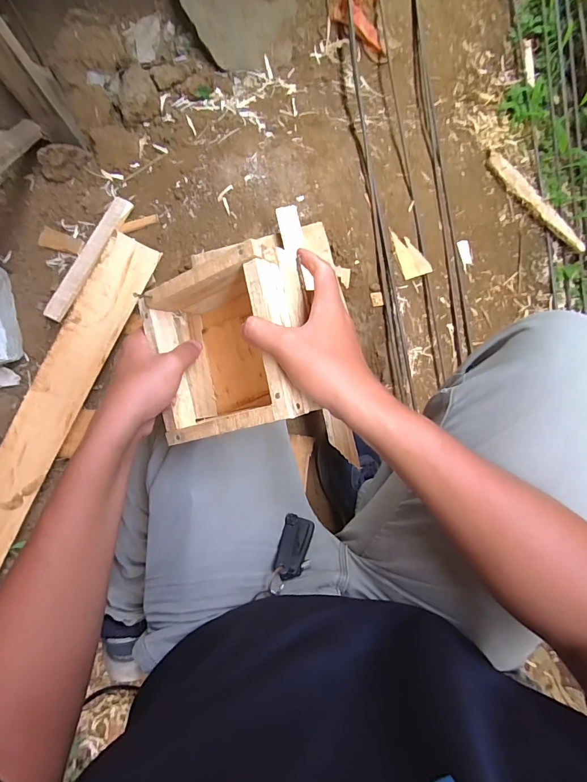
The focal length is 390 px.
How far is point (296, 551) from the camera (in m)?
0.44
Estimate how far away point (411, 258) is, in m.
0.81
